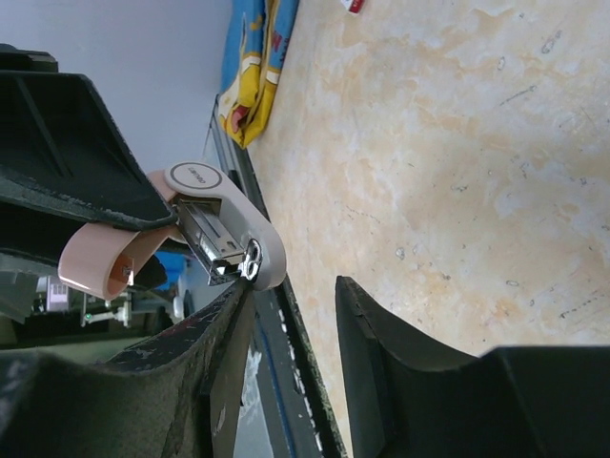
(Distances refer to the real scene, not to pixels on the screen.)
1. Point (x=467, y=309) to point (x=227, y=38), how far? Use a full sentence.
A string stretched from point (x=467, y=309) to point (x=227, y=38) would measure 574 millimeters.
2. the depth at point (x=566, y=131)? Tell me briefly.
The depth at point (x=566, y=131) is 167 millimeters.
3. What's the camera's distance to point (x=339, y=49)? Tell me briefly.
Point (x=339, y=49) lies at roughly 340 millimeters from the camera.
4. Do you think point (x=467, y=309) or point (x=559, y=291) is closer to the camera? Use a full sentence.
In the depth comparison of point (x=467, y=309) and point (x=559, y=291), the closer one is point (x=559, y=291).
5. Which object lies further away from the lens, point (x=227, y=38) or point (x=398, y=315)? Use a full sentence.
Of point (x=227, y=38) and point (x=398, y=315), the one sitting further away is point (x=227, y=38).
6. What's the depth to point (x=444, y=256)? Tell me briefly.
Point (x=444, y=256) sits 228 millimeters from the camera.
